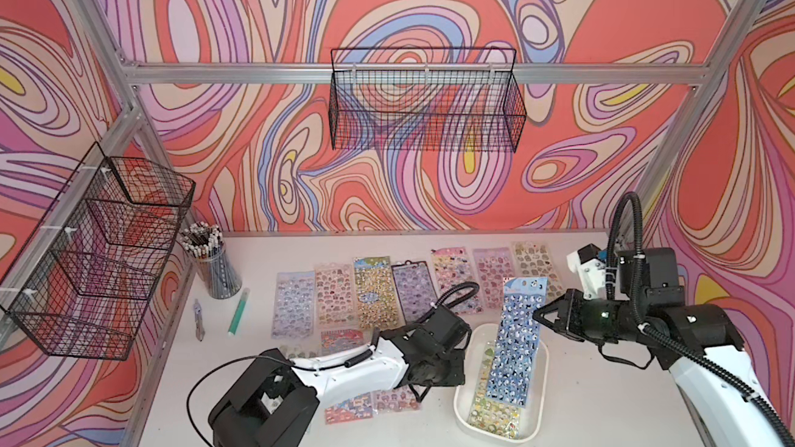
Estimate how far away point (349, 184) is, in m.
1.144
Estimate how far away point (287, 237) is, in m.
1.256
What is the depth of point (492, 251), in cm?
118.7
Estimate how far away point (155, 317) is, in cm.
105.8
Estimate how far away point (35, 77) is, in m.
0.706
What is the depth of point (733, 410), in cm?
44.5
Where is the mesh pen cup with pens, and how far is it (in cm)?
(204, 243), 96.1 cm
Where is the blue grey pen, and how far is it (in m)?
(197, 309), 1.054 m
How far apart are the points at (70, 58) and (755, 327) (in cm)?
132.2
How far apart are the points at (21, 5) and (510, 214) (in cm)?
107.7
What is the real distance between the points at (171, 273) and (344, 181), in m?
0.502
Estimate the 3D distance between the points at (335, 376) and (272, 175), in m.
0.740
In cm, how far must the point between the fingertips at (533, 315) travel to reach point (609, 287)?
13.0
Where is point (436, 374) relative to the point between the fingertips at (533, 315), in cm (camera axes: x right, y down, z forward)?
-16.1, 10.1, 1.2
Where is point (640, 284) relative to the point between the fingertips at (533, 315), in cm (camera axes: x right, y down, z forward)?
7.4, -5.5, -18.6
